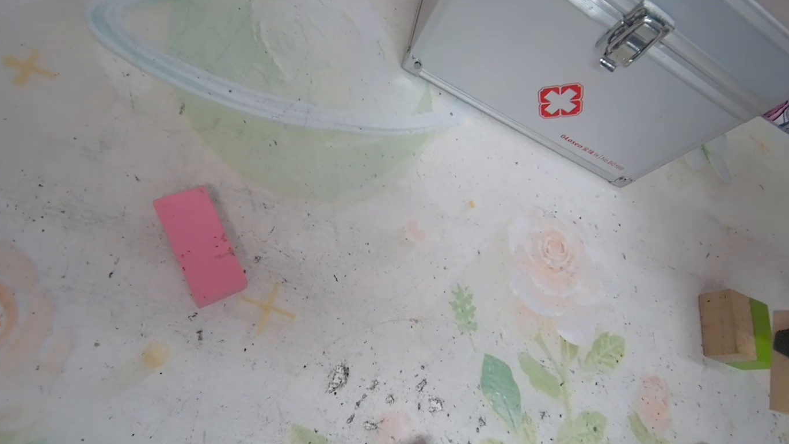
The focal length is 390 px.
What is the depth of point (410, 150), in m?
0.309
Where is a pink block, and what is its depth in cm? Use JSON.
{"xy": [212, 270], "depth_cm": 21.8}
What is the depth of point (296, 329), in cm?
24.1
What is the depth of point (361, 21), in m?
0.325
